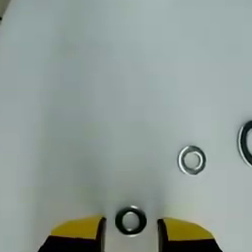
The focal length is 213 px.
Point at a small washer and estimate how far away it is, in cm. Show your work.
Position in the image: (192, 160)
Edges: (191, 145), (191, 174)
Size in the image = 174 - 145 = 29 px
Actual size: about 1.9 cm
Depth = focal length * actual size / size in the image = 213 * 1.9 / 29 = 14.0 cm
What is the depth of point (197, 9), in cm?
16.5
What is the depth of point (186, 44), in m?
0.154
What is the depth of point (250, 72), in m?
0.147
